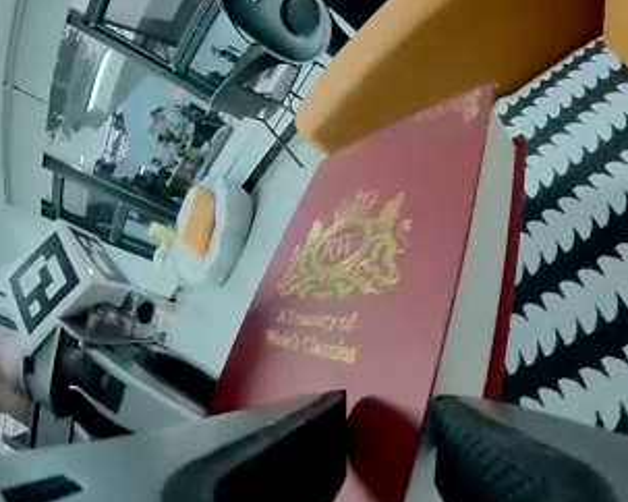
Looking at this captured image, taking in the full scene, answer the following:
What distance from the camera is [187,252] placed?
101.30 inches

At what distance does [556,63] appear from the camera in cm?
26.3

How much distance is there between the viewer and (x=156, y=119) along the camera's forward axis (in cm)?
280.3

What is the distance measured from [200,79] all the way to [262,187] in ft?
3.34

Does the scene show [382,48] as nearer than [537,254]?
No

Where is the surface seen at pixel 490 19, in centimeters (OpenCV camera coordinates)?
(17.3, -24.7, 24.6)

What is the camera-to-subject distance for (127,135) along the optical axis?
2856mm

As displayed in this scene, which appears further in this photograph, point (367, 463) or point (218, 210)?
point (218, 210)

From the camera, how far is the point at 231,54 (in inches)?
89.87

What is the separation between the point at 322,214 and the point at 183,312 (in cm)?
370.9

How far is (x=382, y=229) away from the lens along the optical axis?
136mm

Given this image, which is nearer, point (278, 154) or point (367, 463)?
point (367, 463)

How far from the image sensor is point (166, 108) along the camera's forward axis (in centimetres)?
273.8

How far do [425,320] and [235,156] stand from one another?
9.024ft

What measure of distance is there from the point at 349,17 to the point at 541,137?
3.940 ft

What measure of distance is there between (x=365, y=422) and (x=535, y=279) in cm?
18.5

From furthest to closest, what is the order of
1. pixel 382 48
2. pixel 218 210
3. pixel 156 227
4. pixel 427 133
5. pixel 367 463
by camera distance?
pixel 156 227, pixel 218 210, pixel 382 48, pixel 427 133, pixel 367 463

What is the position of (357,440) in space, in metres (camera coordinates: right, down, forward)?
(0.013, 0.070, 0.107)

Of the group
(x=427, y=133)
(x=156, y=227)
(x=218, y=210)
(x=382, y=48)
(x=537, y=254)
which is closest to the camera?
(x=427, y=133)

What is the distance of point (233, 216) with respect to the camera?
7.640ft

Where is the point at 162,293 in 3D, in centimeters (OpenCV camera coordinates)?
(-196.6, 55.0, 408.1)

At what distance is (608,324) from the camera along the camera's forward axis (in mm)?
146

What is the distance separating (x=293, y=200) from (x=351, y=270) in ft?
6.05
